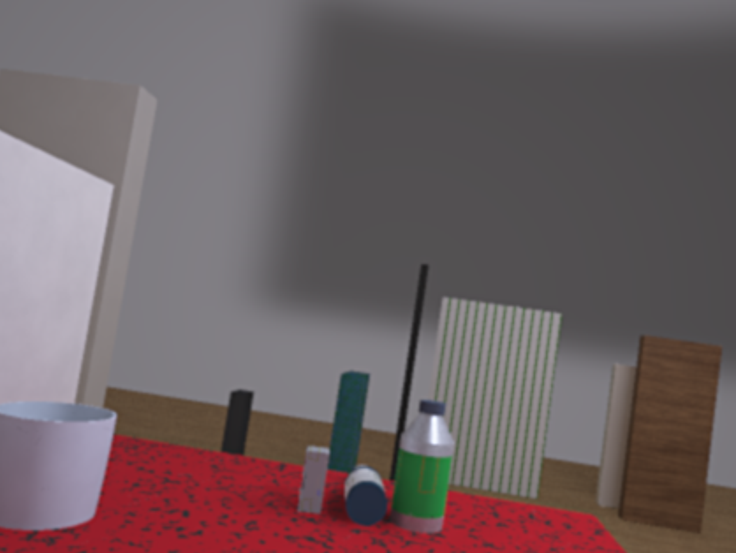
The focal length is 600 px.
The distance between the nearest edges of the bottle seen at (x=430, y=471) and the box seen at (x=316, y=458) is 77 millimetres.
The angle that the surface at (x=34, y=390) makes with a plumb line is 0 deg.
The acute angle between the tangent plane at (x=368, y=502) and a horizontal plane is 90 deg.
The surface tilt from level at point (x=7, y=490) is 87 deg.
